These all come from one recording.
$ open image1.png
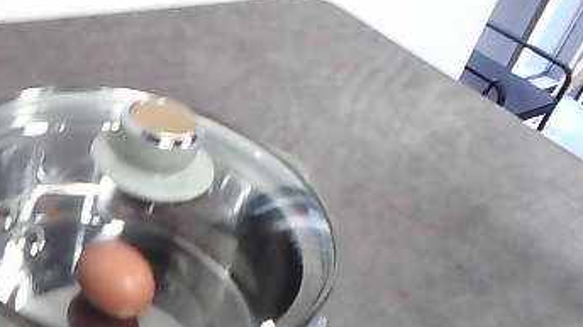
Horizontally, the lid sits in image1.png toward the left.
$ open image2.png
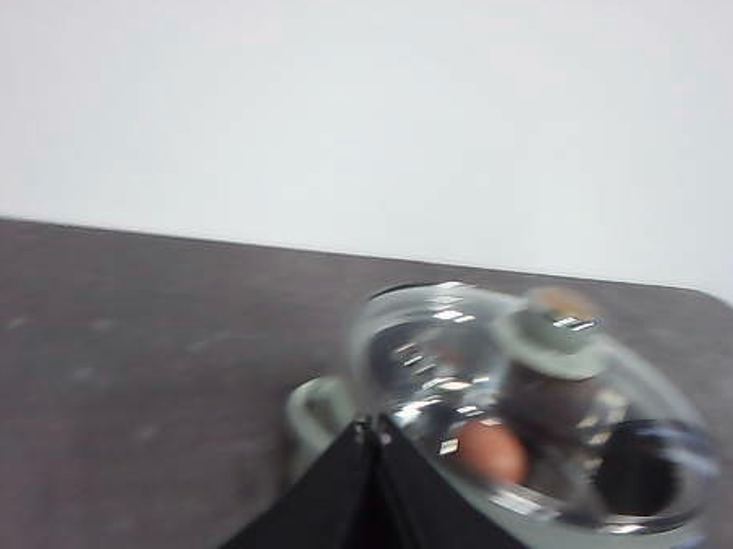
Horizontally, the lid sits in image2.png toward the right.
